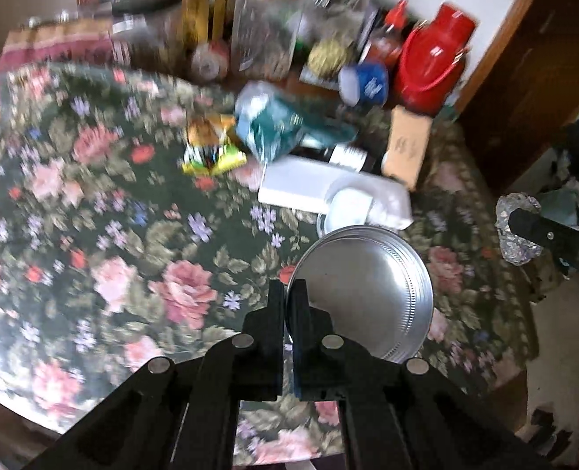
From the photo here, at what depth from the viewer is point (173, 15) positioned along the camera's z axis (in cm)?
22.4

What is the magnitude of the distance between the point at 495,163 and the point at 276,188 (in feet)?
5.63

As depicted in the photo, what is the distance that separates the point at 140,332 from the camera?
184mm

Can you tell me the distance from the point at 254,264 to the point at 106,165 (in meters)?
0.20

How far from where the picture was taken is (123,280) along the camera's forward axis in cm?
19.8

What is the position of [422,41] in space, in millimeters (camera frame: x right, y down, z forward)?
(201, -286, 292)

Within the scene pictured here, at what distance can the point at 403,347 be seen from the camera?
0.415 feet

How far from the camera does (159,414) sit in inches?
2.03

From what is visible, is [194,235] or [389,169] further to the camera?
[389,169]

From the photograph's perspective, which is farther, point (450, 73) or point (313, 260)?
point (450, 73)

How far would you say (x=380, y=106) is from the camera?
347mm

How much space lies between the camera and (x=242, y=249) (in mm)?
232

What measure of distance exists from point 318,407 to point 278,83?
399 millimetres

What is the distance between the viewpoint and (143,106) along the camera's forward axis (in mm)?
281

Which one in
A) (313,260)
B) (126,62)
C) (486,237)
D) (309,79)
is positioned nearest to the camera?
(313,260)

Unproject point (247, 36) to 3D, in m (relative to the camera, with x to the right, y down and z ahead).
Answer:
(-0.057, -0.268, 0.293)

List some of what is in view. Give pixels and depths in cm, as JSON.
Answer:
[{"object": "crumpled teal plastic bag", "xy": [284, 125], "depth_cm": 22.2}, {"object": "floral tablecloth", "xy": [112, 244], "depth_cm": 20.9}, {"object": "white box", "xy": [324, 191], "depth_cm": 25.8}, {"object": "yellow-green snack wrapper", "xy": [211, 147], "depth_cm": 25.3}, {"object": "round metal lid", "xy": [370, 284], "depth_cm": 13.7}]

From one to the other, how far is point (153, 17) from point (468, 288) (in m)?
0.47
